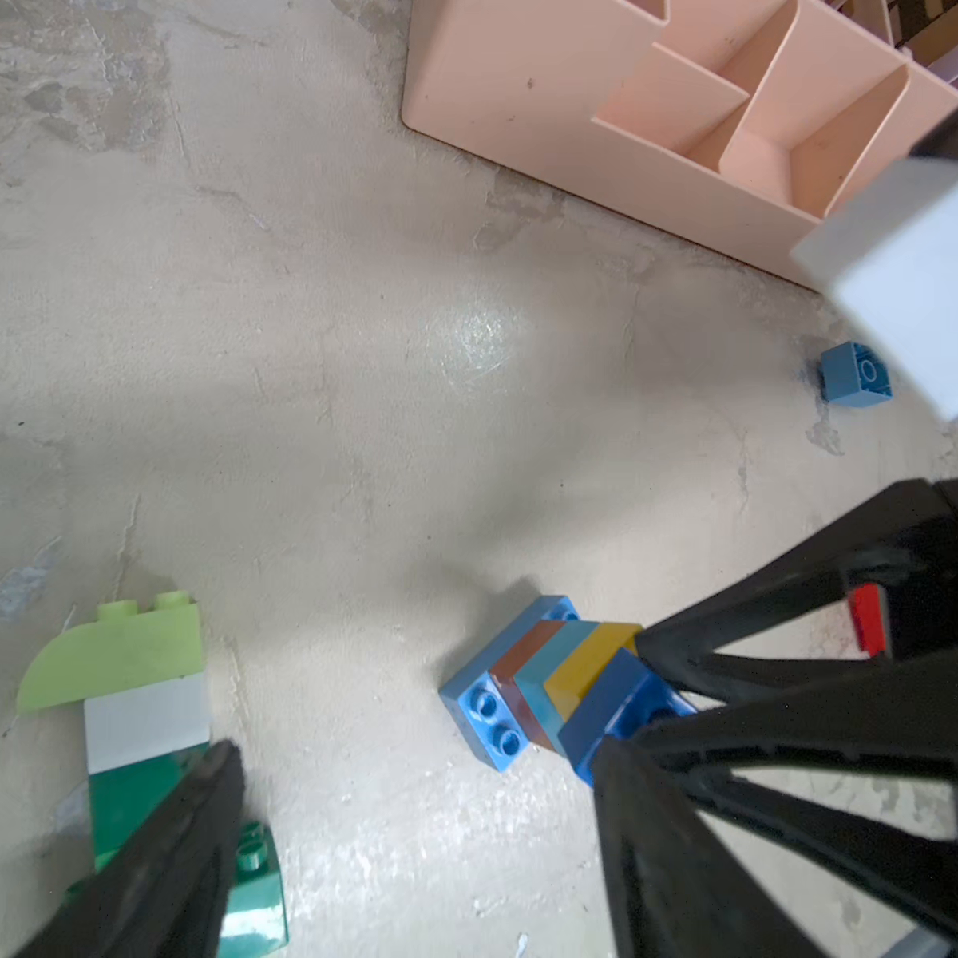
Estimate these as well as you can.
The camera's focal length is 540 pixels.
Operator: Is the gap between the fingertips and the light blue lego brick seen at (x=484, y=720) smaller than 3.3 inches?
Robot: No.
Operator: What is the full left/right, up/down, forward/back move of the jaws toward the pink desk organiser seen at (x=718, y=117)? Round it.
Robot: Approximately 6 inches right, 4 inches up and 10 inches forward.
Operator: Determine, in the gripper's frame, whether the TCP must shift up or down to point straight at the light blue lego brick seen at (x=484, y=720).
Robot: In the end effector's frame, the vertical direction toward the light blue lego brick seen at (x=484, y=720) is down.
